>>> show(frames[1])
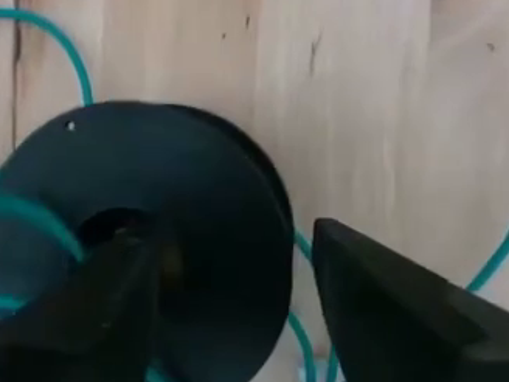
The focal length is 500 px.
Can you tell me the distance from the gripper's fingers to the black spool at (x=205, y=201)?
about 0.016 meters
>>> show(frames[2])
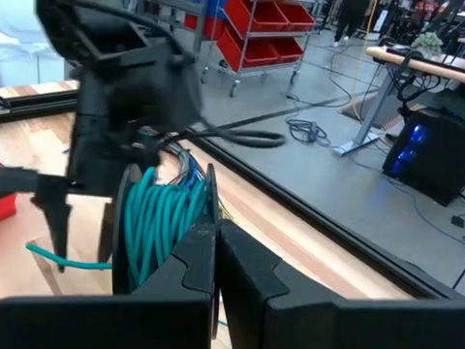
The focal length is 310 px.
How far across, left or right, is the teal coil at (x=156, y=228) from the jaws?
left: 0.021 meters
